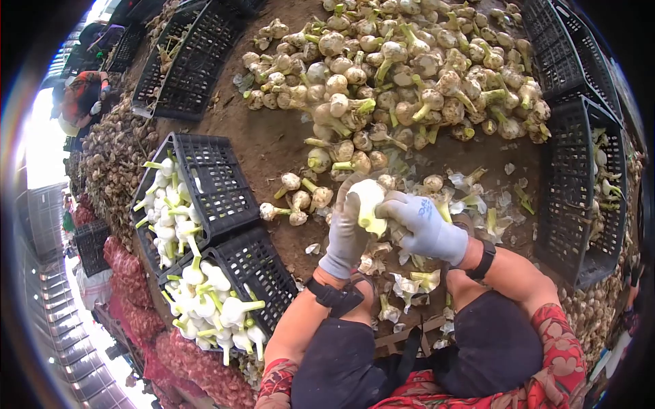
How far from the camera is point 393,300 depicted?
22.35 inches

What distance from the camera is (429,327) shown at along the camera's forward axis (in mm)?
535

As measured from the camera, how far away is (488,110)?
0.362 metres

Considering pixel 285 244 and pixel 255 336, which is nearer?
pixel 255 336

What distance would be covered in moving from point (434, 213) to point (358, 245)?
13.2 centimetres

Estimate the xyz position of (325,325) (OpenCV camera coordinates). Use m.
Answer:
(-0.017, 0.181, 0.320)

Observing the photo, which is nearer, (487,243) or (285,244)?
(487,243)

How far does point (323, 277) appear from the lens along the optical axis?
1.092 feet

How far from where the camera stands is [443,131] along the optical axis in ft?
1.406

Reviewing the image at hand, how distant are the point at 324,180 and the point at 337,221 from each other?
248 mm

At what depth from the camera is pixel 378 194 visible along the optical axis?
0.314 meters

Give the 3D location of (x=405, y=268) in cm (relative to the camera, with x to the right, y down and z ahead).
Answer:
(18.7, 13.5, 53.2)

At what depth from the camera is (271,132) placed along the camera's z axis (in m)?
0.553

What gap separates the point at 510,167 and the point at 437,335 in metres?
0.558

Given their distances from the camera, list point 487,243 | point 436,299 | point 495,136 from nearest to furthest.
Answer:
point 487,243, point 495,136, point 436,299

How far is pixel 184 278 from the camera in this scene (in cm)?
40.8

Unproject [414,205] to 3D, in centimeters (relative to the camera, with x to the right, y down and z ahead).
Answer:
(10.6, -1.6, 26.7)

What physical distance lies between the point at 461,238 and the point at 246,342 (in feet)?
1.737

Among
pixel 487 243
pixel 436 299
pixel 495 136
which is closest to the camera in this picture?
pixel 487 243

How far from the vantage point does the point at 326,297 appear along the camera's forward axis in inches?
12.85

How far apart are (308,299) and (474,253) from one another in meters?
0.267

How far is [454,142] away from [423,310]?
1.578ft

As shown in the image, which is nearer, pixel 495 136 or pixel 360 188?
pixel 360 188
